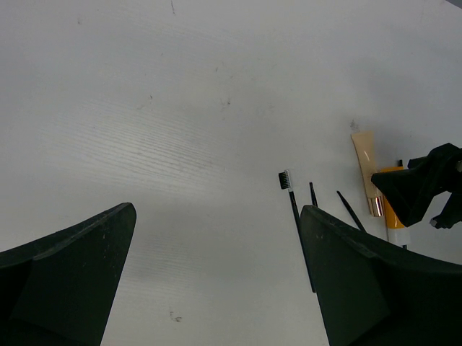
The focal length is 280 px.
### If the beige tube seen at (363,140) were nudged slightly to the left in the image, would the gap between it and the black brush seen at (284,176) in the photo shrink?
yes

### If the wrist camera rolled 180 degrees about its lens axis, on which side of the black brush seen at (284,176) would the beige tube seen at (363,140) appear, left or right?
left

